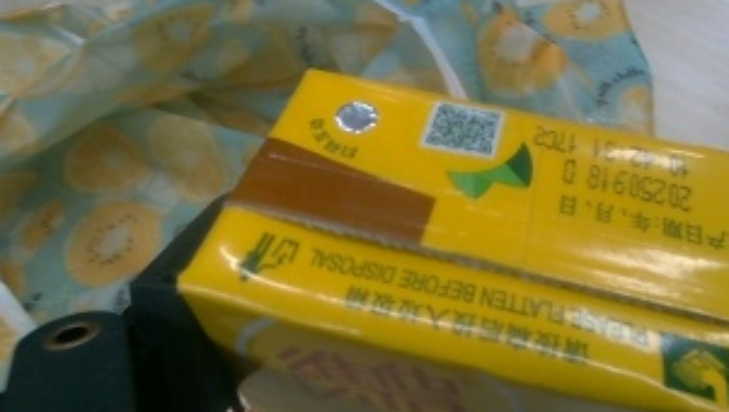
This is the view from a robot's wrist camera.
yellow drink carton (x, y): (492, 275)
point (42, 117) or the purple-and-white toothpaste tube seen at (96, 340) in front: No purple-and-white toothpaste tube visible
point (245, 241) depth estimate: 0.074m
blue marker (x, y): Blue marker not found
